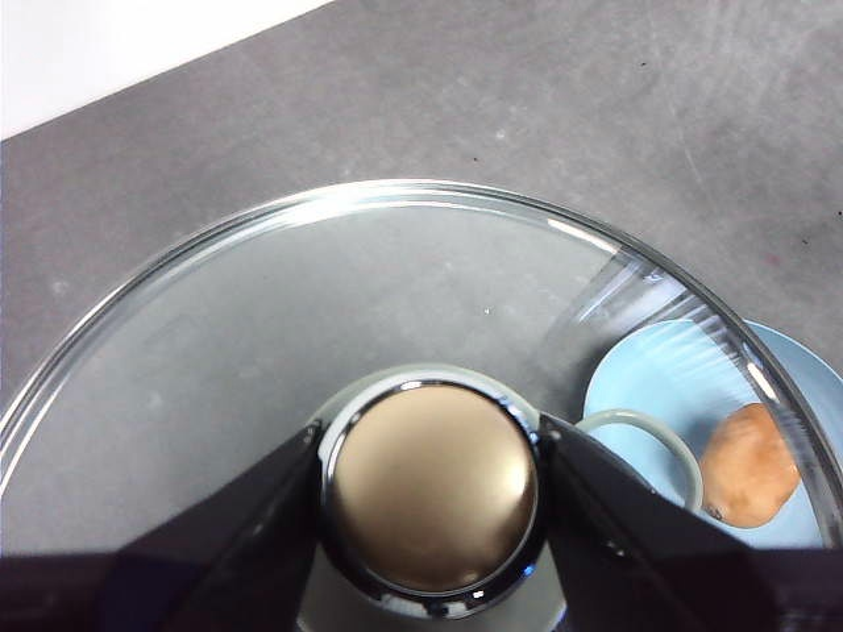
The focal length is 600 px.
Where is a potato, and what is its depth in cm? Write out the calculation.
Location: (751, 474)
Opposite edges: (719, 426), (767, 520)
Size in the image = √((767 - 719)² + (520 - 426)²) = 106 px
Actual size ≈ 6.6 cm
Distance = focal length · actual size / size in the image = 600 · 6.6 / 106 = 37.4 cm
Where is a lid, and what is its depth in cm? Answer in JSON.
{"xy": [198, 368], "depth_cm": 45.0}
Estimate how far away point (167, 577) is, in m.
0.065
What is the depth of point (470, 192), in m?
0.185
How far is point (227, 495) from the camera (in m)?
0.095
